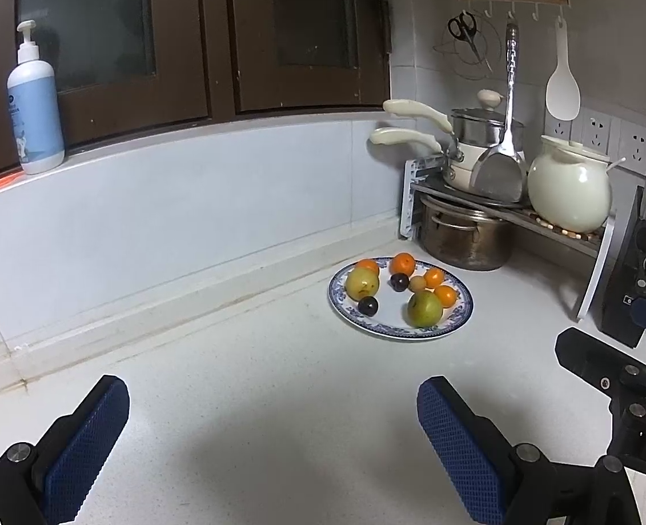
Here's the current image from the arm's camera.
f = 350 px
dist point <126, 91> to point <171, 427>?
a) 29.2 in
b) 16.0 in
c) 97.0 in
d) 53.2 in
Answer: b
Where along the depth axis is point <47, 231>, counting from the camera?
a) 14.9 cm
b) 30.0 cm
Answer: b
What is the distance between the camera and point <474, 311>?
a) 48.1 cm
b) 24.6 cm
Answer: a
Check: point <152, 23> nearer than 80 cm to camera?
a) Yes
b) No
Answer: a
